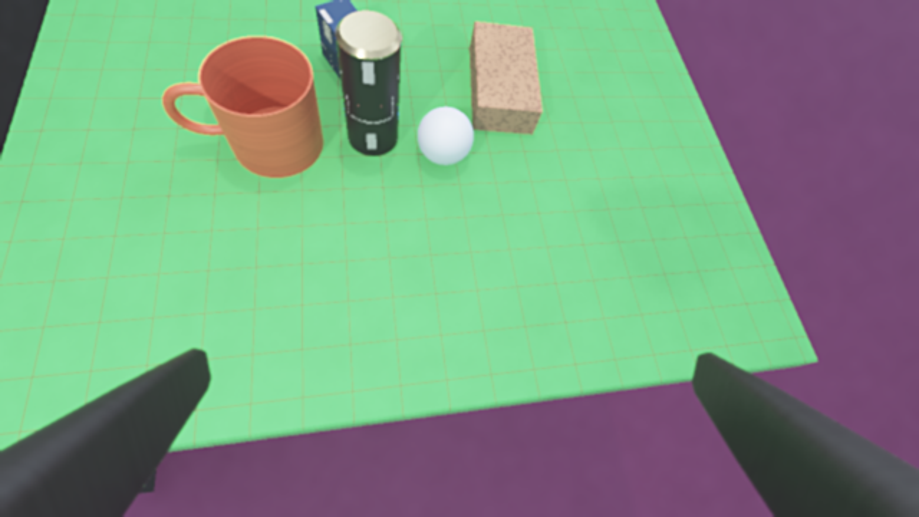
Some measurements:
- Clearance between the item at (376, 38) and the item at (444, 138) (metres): 0.021
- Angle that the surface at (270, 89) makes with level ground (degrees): 89
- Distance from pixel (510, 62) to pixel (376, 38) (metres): 0.195
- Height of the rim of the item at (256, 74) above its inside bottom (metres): 0.085
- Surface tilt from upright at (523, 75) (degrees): 90
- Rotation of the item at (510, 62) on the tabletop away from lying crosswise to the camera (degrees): 89
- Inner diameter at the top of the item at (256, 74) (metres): 0.088
